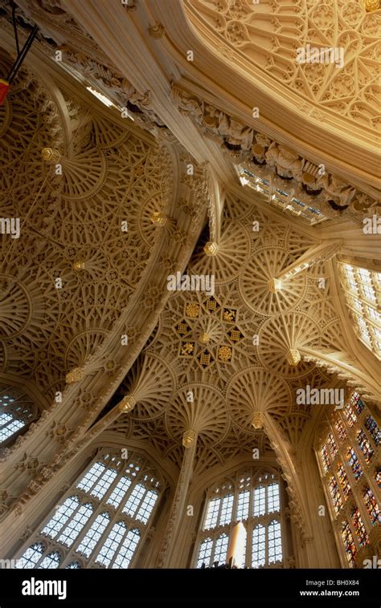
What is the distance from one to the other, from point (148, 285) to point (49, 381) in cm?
610

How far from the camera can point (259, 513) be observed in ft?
47.2

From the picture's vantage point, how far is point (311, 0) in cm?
1020

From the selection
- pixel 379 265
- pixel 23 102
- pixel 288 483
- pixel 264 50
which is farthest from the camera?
pixel 23 102

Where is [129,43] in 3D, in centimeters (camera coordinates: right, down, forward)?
(-102, -439, 720)

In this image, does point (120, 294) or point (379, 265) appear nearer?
point (379, 265)

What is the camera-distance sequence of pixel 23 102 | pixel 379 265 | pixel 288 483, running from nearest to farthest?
pixel 379 265 < pixel 288 483 < pixel 23 102

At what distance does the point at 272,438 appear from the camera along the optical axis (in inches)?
595

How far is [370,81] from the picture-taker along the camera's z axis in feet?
32.4

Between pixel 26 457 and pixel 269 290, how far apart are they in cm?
968

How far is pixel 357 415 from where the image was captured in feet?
46.1

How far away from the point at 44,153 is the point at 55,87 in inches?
86.3

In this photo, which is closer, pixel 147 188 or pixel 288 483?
pixel 288 483

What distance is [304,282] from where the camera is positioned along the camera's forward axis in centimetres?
1529

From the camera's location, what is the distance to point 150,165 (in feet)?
53.0

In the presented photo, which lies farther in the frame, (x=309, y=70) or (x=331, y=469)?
(x=331, y=469)

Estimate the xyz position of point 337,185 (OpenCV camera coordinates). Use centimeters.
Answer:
(261, -210, 758)

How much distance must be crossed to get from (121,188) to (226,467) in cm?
1194

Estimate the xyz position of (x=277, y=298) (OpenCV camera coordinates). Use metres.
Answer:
(3.16, -0.19, 15.52)

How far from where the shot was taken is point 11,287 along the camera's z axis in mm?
17250

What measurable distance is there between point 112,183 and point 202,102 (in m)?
9.82

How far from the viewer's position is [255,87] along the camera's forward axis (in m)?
7.64

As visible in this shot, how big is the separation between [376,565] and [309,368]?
25.7 feet
